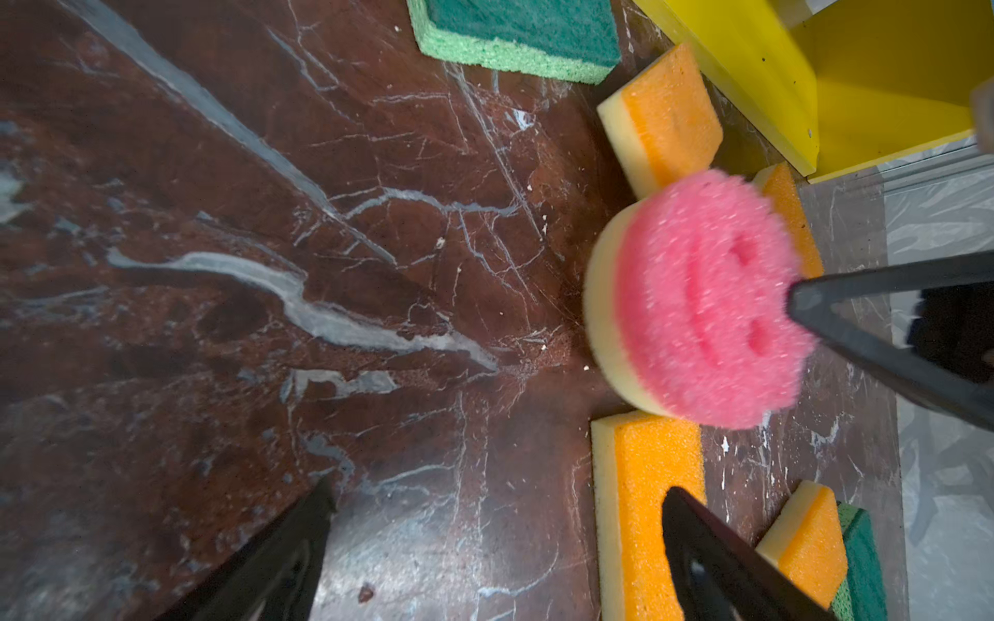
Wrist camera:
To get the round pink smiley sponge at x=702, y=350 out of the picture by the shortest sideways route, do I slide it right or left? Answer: right
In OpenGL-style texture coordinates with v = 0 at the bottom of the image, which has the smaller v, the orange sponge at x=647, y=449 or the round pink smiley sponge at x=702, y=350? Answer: the orange sponge
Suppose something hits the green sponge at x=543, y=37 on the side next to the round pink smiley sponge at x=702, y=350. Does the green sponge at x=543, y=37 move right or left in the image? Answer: left
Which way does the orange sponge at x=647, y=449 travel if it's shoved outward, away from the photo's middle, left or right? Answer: right
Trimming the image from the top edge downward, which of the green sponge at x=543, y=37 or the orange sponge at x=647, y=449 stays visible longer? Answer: the orange sponge
